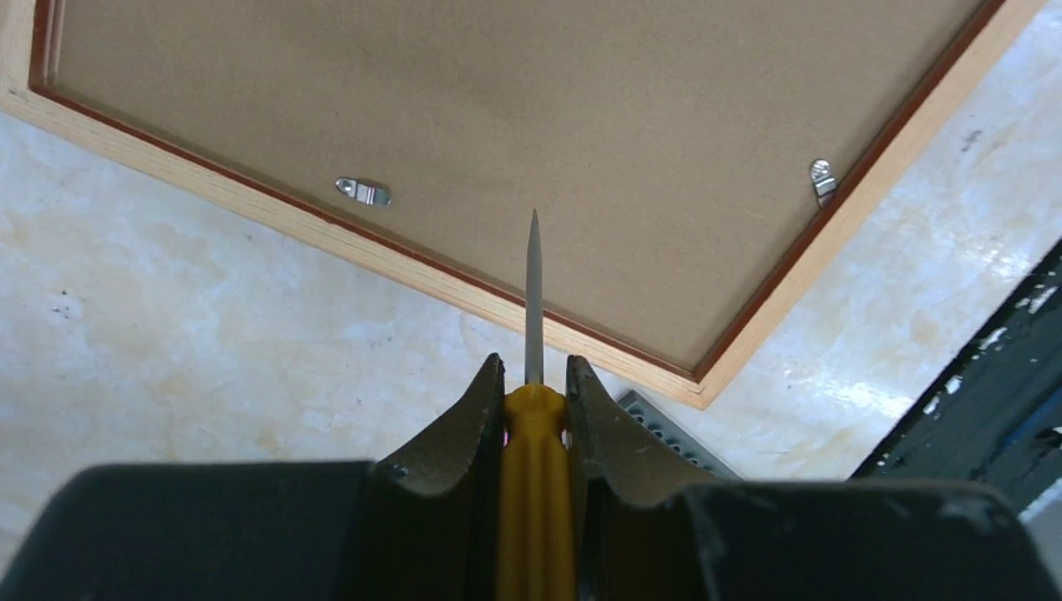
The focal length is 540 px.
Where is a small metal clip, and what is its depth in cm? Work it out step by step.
Location: (370, 194)
Endpoints: (334, 184), (390, 200)
Size in pixels = sqrt((390 - 334)^2 + (200 - 184)^2) = 58 px
Real size: about 2.4 cm
Depth = focal length * real size / size in pixels = 540 * 2.4 / 58 = 22.3 cm
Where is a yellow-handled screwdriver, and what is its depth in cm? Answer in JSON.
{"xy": [536, 537], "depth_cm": 8.9}
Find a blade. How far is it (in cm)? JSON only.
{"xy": [532, 319], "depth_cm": 15.9}
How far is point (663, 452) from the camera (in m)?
0.083
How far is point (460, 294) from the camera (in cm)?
24.9
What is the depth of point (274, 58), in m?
0.206
